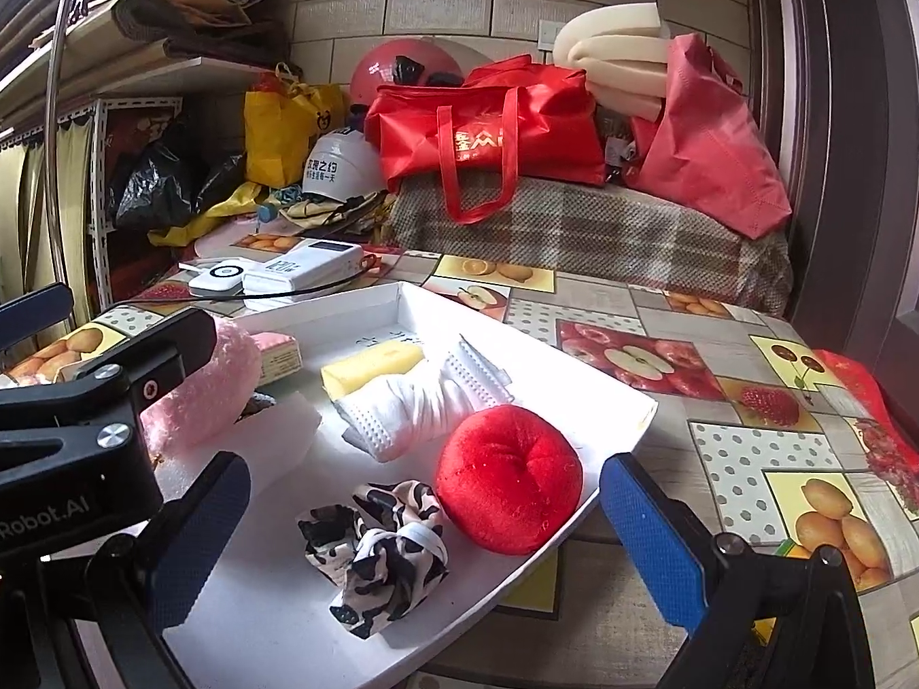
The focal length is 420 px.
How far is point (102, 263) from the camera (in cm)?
82.3
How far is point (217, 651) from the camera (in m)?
0.11
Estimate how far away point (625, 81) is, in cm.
59.8
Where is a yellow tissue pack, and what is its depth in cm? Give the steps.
Location: (396, 355)
Edge pixels: (323, 385), (419, 347)
Size in the image = √((419 − 323)² + (385 − 347)²) = 103 px
True size ≈ 6.3 cm
Distance from the camera = focal length × true size / size in the image = 420 × 6.3 / 103 = 25.7 cm
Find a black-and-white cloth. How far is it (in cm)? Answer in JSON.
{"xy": [381, 549], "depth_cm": 12.9}
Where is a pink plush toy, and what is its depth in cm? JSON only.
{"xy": [208, 401], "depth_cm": 14.8}
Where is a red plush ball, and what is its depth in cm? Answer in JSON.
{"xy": [510, 475], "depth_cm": 16.0}
